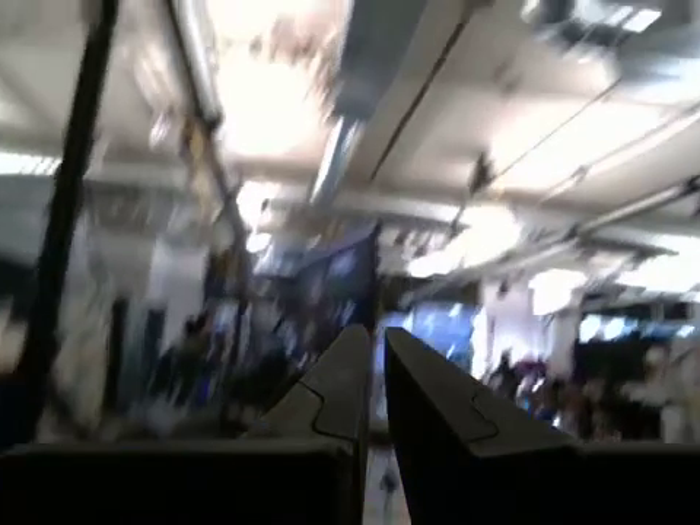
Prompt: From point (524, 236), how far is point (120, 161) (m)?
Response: About 3.326 m, straight-line.

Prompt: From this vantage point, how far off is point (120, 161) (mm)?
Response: Roughly 3107 mm.

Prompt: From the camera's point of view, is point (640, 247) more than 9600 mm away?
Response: No

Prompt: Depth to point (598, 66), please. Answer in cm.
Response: I'd say 252.1 cm.

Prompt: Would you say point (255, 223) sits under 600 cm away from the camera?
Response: Yes

